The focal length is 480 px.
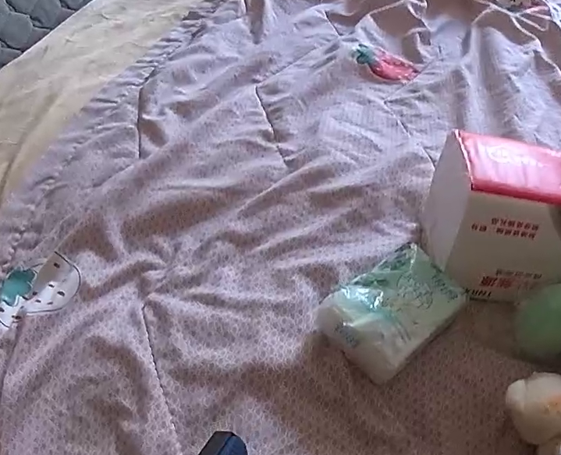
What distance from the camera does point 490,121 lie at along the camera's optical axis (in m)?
0.407

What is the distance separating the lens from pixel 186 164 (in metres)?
0.347

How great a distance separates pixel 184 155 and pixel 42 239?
11.9 cm

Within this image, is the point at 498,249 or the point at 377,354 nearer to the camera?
the point at 377,354

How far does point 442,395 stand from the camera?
23.4 cm

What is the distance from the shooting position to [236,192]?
33.1cm

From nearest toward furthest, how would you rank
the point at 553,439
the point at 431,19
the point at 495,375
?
the point at 553,439, the point at 495,375, the point at 431,19

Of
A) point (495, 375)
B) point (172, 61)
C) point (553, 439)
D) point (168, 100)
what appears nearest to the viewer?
point (553, 439)

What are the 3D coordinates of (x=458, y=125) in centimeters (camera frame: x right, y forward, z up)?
(15.4, 40.3, 9.5)

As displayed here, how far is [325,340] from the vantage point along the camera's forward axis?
0.821 ft

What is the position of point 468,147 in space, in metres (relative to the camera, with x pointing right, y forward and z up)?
(0.105, 0.257, 0.048)

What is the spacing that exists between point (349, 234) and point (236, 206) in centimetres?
7.8

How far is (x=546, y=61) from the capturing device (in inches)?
19.08

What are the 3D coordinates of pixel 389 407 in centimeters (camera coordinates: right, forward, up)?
(5.4, 22.9, -9.3)

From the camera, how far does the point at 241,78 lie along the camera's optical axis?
16.94 inches

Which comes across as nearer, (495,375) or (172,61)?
(495,375)

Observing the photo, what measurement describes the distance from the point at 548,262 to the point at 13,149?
412 mm

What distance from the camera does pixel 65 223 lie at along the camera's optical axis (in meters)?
0.305

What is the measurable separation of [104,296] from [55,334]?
39mm

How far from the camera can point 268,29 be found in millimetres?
491

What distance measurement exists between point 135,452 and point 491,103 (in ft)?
1.392

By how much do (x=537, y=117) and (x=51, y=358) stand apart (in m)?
0.450

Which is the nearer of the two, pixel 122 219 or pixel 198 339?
pixel 198 339
